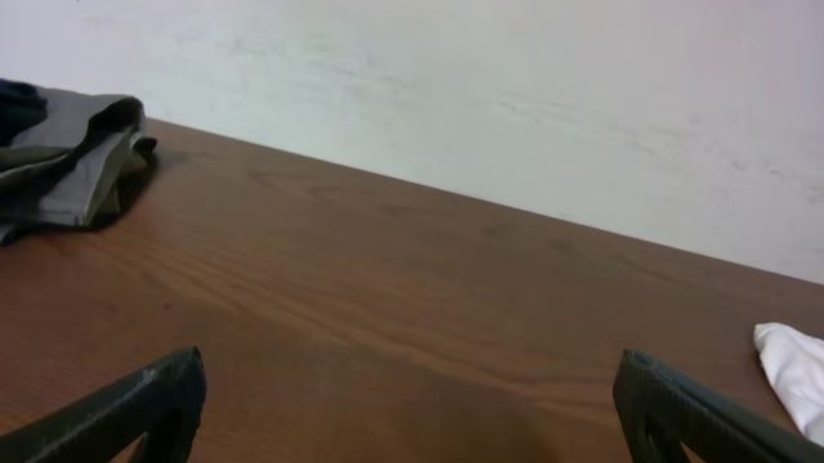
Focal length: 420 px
[INFO] forward fingertip travel left to the grey garment at <58, 188>: 0.297 m
[INFO] L/R offset from the jaws to the grey garment at <58, 188>: 0.332 m to the left
